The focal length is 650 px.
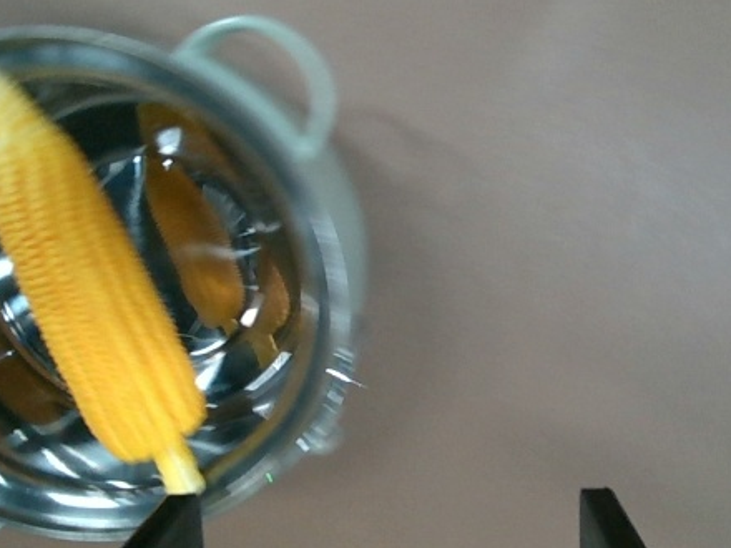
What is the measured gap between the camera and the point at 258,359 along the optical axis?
0.38 metres

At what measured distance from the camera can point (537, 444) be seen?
454mm

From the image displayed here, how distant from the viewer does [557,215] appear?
41.4 cm

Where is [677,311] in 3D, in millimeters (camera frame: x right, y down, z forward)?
(216, 26, 425)

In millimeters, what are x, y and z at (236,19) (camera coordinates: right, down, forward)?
(-77, -155, 398)

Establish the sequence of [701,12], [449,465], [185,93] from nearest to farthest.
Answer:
1. [185,93]
2. [701,12]
3. [449,465]

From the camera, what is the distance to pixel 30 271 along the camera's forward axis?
286mm

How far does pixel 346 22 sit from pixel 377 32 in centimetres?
2.0

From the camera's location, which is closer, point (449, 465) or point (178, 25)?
point (178, 25)

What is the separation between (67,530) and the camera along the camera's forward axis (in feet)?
1.18

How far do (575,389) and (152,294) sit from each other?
0.29m

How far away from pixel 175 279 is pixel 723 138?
358 mm

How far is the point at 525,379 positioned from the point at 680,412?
0.12m

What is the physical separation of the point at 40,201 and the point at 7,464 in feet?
0.55

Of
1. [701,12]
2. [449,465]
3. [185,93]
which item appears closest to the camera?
[185,93]

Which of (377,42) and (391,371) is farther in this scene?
(391,371)

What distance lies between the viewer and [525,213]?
415mm

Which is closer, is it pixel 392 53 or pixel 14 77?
pixel 14 77

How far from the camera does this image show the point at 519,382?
1.455 feet

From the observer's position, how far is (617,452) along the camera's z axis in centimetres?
45.2

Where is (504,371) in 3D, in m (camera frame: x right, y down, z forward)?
(0.097, 0.068, 0.442)

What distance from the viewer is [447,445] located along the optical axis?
18.02 inches

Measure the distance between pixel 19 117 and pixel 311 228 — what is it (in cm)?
13.0
